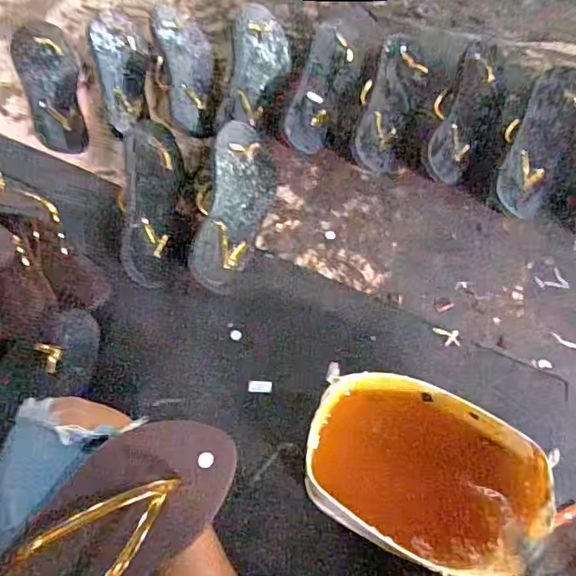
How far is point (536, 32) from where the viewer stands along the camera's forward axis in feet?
2.725

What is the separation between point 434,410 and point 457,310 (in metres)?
0.191

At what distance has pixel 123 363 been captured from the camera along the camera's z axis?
576mm

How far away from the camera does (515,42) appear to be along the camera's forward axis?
824mm

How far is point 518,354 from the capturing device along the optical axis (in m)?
0.587

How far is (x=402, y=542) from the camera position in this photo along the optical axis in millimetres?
433

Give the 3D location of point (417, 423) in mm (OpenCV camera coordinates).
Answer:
(114, 119, 459)

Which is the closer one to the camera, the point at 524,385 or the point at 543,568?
the point at 543,568

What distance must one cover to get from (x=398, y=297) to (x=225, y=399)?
23.7cm

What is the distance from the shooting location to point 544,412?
55.2 cm

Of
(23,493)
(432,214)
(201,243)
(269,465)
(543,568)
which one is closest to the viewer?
(543,568)

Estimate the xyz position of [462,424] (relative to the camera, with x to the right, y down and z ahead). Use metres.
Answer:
(0.151, 0.118, 0.452)

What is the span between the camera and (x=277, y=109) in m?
0.769

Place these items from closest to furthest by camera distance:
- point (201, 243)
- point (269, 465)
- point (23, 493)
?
point (23, 493), point (269, 465), point (201, 243)

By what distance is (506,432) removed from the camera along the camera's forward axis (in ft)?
1.434

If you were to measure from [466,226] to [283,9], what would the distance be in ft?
1.637

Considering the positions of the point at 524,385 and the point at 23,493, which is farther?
the point at 524,385

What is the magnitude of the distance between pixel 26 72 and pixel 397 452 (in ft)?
2.410

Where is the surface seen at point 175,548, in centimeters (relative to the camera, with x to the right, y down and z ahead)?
(-9.0, 20.7, 41.5)

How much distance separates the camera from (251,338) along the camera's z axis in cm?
60.5

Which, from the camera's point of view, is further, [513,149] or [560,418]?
[513,149]

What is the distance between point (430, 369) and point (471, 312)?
9.2 centimetres

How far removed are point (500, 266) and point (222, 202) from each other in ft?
1.150
